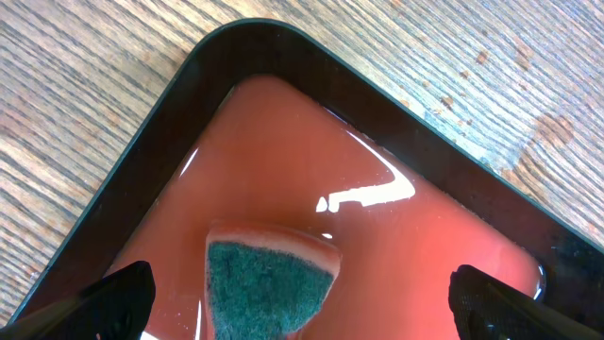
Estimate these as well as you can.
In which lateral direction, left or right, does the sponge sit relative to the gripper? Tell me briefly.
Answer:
Pretty sure it's left.
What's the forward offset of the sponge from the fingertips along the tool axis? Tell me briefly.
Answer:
About 1.2 centimetres, forward only.
